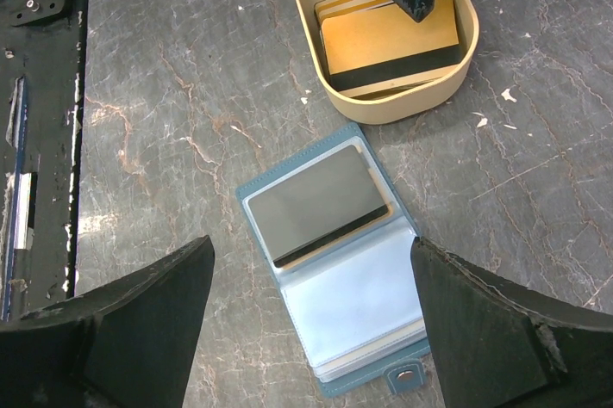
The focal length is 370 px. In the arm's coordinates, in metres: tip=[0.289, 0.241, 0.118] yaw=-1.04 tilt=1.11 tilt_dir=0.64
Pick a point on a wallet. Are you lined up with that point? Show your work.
Wallet: pixel (334, 227)
Spot straight below the gripper: (344, 259)
Offset right in the image ≈ -0.007 m
Offset up in the image ≈ 0.022 m
Image right, in the arm's axes = (cos(yaw), sin(yaw)) = (cos(-1.04), sin(-1.04)) = (0.506, -0.862)
Image up, in the arm's axes = (-sin(yaw), cos(yaw)) = (0.862, 0.506)
Move = offset right × image right + offset up × image up = -0.007 × (0.506, -0.862) + 0.022 × (0.862, 0.506) = (0.015, 0.017) m
New position = tip + move = (0.289, 0.241) + (0.015, 0.017) = (0.304, 0.258) m
Distance to move = √(0.015² + 0.017²) = 0.023 m
Lined up (within 0.02 m)? 0.023 ≥ 0.02, so no
